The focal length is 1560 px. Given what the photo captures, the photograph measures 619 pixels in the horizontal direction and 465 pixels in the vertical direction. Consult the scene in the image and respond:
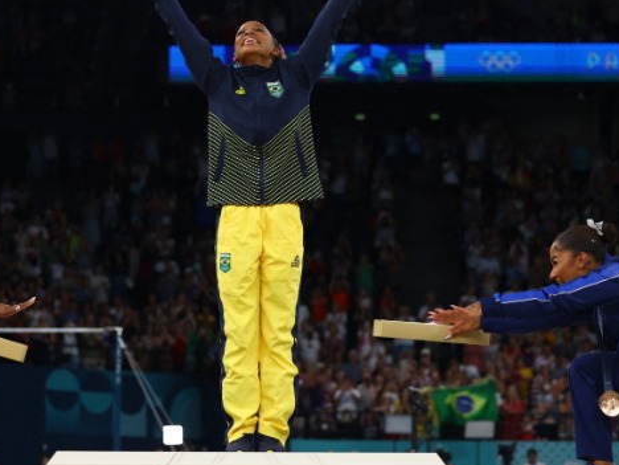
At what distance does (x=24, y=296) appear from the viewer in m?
23.5

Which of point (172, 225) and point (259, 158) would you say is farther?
point (172, 225)

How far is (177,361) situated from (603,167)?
33.3 feet

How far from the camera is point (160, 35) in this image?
96.0 ft

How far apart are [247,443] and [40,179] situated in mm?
21063

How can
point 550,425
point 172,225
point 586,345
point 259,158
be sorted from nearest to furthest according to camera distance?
point 259,158 < point 550,425 < point 586,345 < point 172,225

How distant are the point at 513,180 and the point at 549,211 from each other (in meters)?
1.19

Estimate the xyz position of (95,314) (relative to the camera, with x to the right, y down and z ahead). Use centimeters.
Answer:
(-318, 122, 2314)

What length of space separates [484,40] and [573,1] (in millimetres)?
3952

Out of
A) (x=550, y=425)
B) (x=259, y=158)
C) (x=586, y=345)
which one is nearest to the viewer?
(x=259, y=158)

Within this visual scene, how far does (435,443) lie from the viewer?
19.2 meters

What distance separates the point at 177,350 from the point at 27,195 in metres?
6.06

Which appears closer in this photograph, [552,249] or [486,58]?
[552,249]

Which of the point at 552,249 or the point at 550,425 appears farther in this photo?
the point at 550,425

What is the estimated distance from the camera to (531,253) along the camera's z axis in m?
26.5

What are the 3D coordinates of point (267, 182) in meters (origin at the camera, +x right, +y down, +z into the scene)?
(-0.21, -0.26, 7.99)

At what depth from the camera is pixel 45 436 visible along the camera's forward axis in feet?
67.3

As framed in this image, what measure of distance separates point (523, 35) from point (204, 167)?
6315mm

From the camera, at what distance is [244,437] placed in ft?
25.9

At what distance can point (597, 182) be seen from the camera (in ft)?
92.6

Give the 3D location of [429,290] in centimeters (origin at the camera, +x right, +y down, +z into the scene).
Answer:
(209, 102, 2731)

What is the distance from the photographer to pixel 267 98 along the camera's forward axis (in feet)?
26.8

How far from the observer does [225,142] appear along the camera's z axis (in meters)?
8.19
